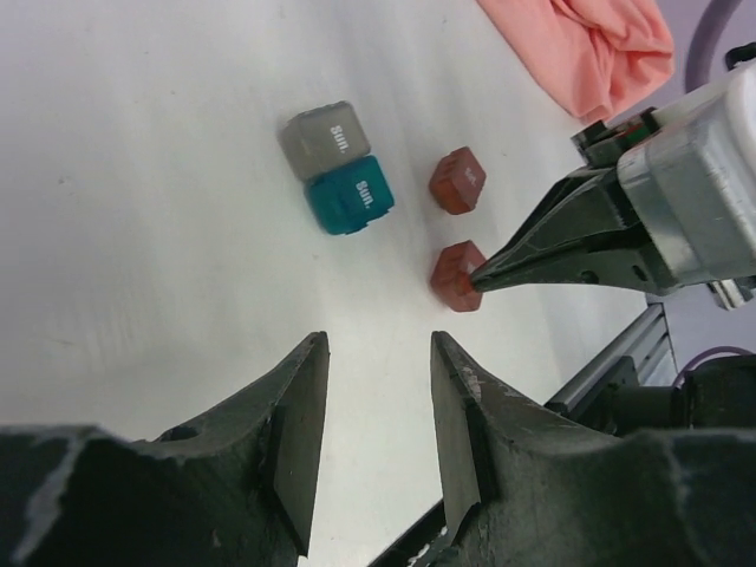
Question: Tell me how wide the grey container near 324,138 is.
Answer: 2.7 cm

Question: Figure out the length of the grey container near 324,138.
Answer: 4.0 cm

